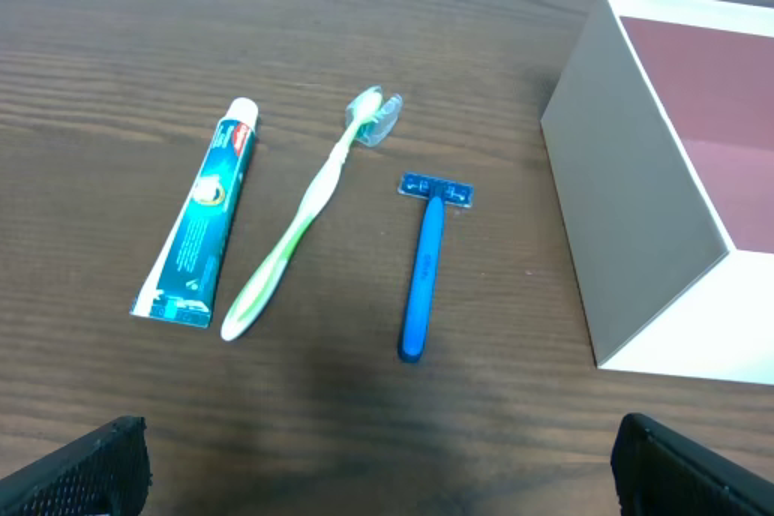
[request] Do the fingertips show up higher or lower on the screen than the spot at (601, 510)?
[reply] higher
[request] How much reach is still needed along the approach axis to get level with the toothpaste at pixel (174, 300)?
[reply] 11.9 cm
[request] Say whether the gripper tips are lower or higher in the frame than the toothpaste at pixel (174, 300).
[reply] lower
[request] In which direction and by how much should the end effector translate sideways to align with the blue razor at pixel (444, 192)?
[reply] right by 4.2 cm
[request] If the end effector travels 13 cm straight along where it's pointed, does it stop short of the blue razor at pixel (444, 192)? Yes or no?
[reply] yes
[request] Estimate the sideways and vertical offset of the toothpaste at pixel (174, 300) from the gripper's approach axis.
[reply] left by 8.8 cm, down by 3.6 cm
